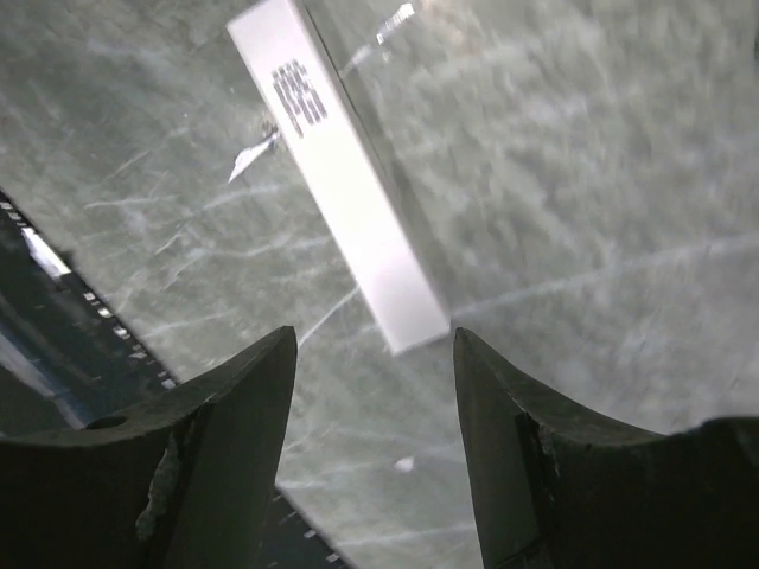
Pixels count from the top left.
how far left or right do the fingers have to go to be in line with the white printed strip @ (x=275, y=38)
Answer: 3.9 centimeters to the left
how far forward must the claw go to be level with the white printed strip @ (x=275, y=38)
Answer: ~10.4 centimeters
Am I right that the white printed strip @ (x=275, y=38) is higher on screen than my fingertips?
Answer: yes
